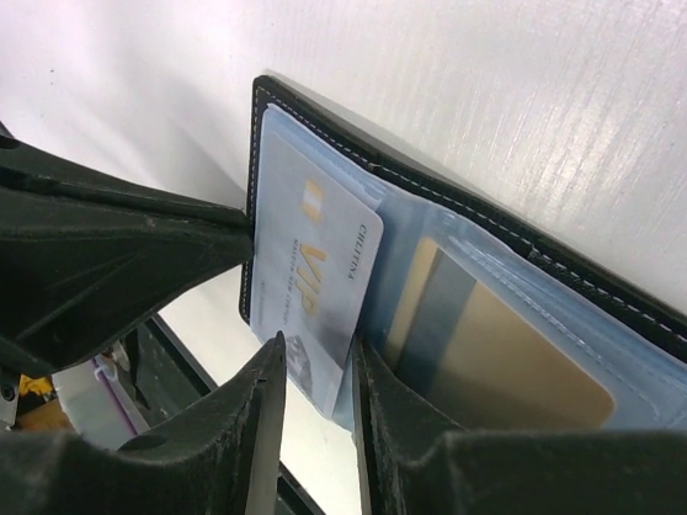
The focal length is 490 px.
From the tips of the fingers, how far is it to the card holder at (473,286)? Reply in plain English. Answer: Around 2.3 in, I'd say.
